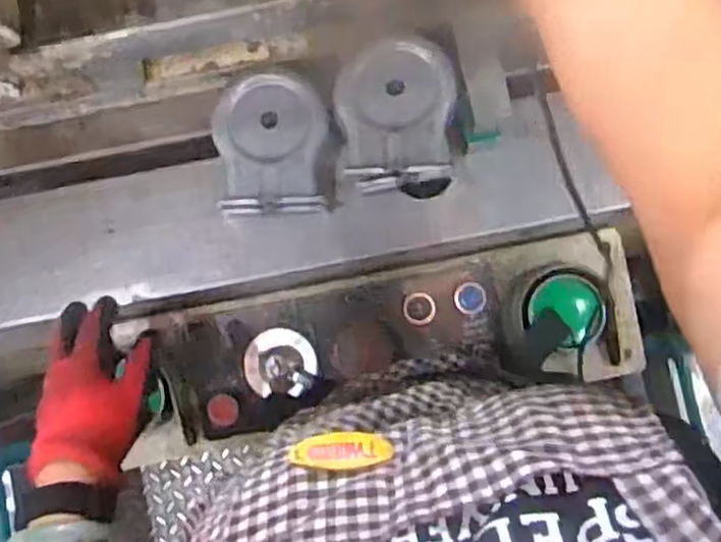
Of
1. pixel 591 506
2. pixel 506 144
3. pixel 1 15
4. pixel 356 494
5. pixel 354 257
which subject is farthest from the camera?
pixel 354 257

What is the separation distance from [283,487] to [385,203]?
0.387 m

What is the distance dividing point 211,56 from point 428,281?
0.283m

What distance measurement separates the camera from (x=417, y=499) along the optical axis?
31.4 cm

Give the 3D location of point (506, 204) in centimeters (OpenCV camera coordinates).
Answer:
(12.9, -5.9, 65.2)

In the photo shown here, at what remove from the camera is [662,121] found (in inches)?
13.05

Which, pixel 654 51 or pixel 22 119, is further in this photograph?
pixel 22 119

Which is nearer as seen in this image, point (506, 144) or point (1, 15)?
point (1, 15)

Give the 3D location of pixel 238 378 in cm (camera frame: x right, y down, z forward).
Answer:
(-11.7, 10.3, 71.4)

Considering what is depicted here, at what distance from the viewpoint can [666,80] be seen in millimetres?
327

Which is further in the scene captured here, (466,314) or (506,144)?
(466,314)

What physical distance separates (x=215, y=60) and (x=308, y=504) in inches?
17.79

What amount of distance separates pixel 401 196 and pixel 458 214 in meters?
0.055

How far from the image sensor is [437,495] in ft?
1.016

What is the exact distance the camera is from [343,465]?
34.7 centimetres

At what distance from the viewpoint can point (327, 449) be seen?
1.160 feet

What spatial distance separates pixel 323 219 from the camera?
2.285 feet

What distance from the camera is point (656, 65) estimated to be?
33.0 centimetres

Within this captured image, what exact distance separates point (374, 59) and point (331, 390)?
310 millimetres

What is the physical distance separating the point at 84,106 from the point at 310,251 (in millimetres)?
242

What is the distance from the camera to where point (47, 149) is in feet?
2.350

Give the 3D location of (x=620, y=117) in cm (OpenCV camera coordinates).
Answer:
(12.1, -7.1, 34.5)

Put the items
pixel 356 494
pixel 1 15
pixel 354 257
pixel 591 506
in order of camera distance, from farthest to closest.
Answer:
pixel 354 257, pixel 1 15, pixel 356 494, pixel 591 506
